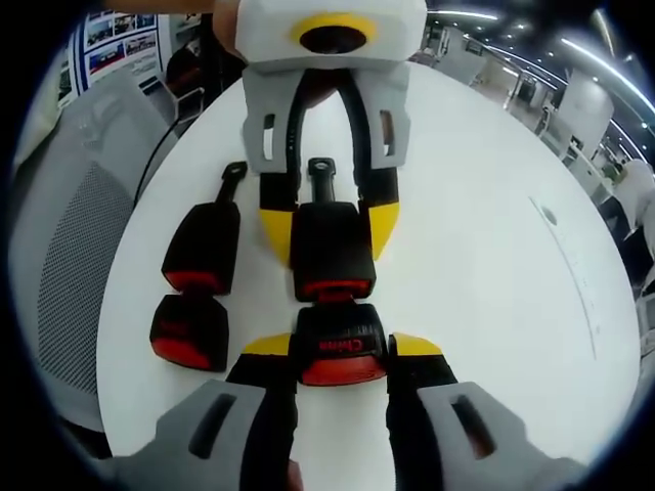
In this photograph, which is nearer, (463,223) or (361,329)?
(361,329)

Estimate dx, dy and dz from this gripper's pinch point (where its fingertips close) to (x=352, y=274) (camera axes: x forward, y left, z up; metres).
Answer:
(0.005, -0.008, 0.044)

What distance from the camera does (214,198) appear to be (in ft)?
0.654

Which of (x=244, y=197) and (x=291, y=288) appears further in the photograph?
(x=244, y=197)

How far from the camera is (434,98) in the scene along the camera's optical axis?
0.416 meters

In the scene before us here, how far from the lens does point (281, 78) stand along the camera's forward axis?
0.081 meters

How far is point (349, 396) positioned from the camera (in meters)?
0.114

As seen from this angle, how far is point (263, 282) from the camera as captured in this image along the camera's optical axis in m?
0.155

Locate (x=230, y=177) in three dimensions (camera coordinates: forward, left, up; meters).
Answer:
(0.205, 0.108, 0.072)

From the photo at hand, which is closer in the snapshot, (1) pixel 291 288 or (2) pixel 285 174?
(2) pixel 285 174

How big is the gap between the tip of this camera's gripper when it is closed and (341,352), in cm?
2.9

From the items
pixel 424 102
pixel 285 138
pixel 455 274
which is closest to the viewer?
pixel 285 138

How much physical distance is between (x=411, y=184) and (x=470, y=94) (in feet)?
2.474

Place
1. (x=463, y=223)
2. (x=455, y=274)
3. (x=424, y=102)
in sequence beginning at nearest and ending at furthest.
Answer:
(x=455, y=274)
(x=463, y=223)
(x=424, y=102)

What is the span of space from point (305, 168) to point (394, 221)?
134mm

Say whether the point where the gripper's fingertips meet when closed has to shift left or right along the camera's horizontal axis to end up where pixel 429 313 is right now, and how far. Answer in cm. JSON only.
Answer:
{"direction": "right", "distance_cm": 7.1}

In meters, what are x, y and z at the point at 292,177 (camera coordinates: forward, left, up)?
(0.114, 0.022, 0.038)

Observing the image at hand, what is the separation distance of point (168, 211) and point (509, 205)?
44.4cm

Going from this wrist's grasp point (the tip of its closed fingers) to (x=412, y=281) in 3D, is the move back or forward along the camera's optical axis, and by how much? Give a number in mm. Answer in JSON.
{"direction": "forward", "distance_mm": 42}

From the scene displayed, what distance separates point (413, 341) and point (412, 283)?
8.0cm

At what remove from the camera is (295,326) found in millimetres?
138

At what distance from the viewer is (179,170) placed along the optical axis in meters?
0.227

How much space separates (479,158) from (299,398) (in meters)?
0.404

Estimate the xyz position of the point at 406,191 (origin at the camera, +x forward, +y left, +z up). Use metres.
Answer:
(0.225, -0.082, 0.059)

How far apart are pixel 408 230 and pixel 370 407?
0.510 feet

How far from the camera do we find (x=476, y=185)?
0.247 m

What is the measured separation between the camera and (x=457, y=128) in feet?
1.089
